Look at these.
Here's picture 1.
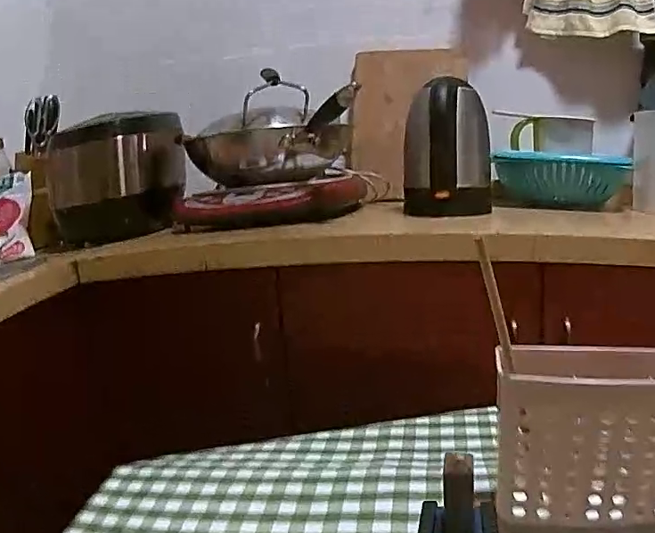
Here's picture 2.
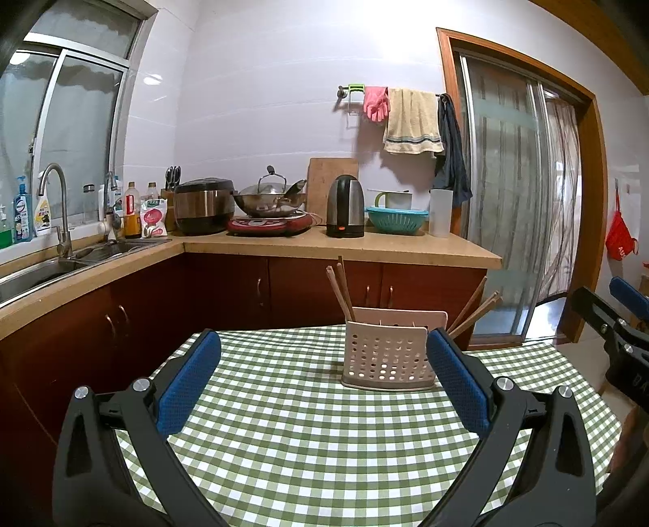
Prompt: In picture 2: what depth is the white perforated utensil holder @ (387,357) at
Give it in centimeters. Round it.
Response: That's 40cm.

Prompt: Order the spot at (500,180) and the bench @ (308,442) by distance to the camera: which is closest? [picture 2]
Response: Closer: the bench @ (308,442)

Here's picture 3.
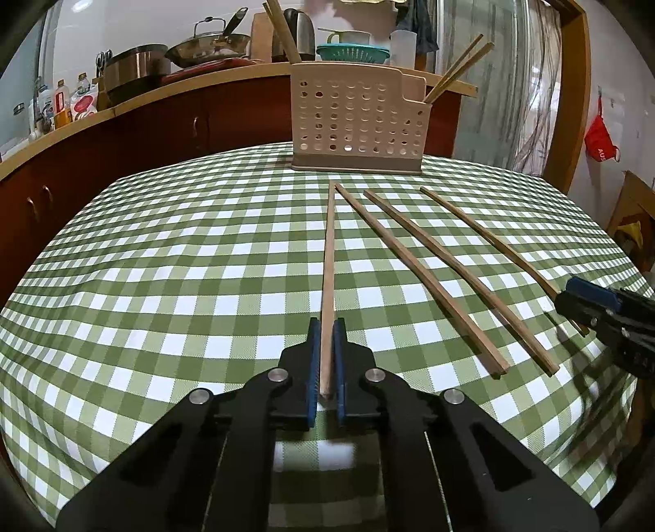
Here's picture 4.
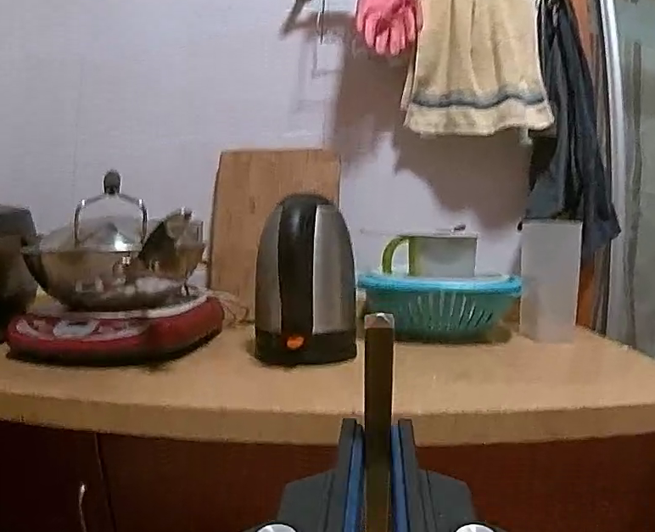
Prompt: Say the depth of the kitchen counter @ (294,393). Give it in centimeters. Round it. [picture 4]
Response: About 58cm.

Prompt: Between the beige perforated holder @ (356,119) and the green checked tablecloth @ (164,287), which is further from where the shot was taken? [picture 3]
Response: The more distant is the beige perforated holder.

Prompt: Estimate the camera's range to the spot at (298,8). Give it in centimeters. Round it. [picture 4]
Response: 108cm.

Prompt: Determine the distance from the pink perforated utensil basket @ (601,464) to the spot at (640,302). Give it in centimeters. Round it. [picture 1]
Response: My estimate is 43cm.

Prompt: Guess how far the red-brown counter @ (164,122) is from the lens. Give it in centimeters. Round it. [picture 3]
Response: It's 56cm away.

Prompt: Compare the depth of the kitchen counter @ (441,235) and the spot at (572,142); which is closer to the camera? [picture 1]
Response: It's the kitchen counter @ (441,235).

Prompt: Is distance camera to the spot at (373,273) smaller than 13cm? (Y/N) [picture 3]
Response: N

